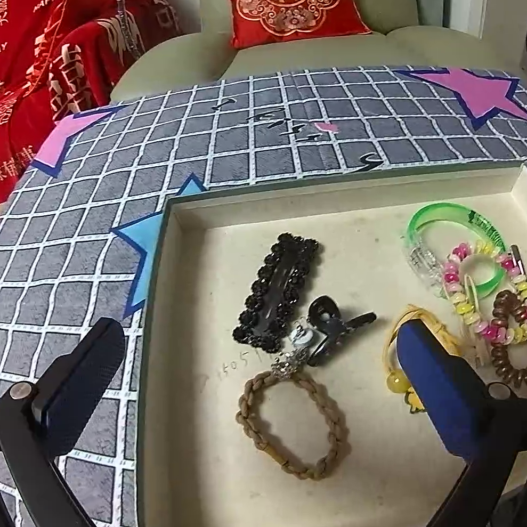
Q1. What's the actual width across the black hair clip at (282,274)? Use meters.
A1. 0.028 meters

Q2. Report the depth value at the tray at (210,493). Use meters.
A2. 0.126 meters

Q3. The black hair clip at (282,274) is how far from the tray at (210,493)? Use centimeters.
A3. 13.5 centimeters

